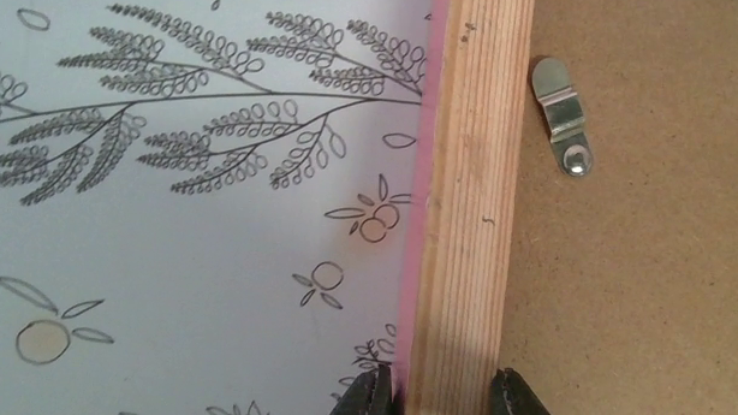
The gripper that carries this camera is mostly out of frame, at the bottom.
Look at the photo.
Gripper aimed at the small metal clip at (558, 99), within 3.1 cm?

no

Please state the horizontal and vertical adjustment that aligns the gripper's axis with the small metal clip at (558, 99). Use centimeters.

2 to the right / 5 up

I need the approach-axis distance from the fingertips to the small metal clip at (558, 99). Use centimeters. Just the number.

3

